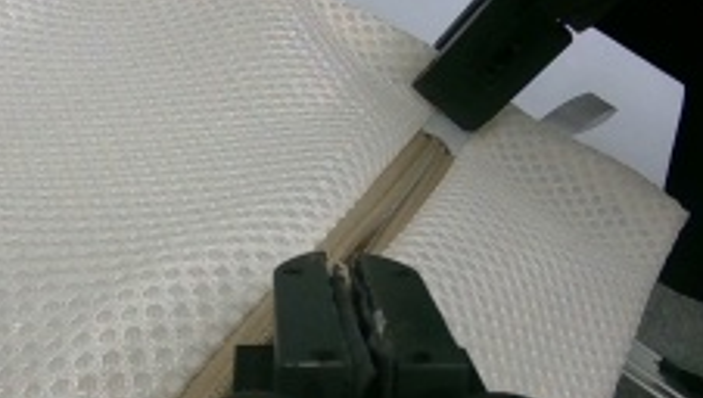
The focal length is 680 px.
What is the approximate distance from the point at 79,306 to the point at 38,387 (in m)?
0.023

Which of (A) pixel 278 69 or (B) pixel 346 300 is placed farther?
(A) pixel 278 69

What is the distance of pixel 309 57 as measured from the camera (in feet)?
0.760

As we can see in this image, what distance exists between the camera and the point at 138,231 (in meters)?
0.175

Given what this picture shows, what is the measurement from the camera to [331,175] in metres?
0.198

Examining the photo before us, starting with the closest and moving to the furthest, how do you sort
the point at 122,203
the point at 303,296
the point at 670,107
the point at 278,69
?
the point at 303,296 → the point at 122,203 → the point at 278,69 → the point at 670,107

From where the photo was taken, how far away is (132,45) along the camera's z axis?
226 mm

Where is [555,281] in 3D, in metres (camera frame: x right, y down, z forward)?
(0.059, 0.025, 0.203)

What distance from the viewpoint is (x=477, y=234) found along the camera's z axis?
20.3 centimetres

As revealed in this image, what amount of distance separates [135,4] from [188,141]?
0.066m

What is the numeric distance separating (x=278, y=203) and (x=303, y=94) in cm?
5.0

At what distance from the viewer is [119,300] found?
15.6cm

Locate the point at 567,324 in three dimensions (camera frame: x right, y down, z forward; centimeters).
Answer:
(6.1, 3.6, 19.6)

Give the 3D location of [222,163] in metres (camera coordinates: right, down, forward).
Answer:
(-0.038, -0.010, 0.198)

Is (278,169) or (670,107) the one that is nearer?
(278,169)

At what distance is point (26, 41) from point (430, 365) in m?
0.190

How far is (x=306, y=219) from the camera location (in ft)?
0.609

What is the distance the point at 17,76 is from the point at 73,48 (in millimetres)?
22

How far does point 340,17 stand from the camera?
0.799 feet

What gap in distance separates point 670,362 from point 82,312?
1276 millimetres

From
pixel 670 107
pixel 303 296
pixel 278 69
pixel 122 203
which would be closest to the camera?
pixel 303 296

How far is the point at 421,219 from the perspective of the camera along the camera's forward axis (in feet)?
0.661

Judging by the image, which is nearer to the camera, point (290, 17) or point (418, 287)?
point (418, 287)
